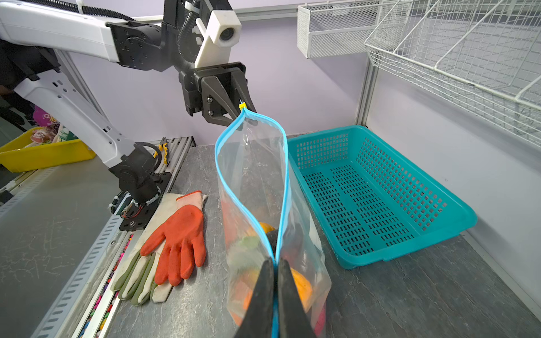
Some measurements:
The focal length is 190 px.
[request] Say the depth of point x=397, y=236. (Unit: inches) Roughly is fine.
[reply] 16 in
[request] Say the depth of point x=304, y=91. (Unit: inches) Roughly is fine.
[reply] 29 in
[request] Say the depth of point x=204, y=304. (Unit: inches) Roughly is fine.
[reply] 14 in
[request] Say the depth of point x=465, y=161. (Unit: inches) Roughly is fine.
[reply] 17 in
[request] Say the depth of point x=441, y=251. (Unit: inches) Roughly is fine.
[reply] 15 in
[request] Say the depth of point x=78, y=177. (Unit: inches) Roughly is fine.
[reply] 26 in
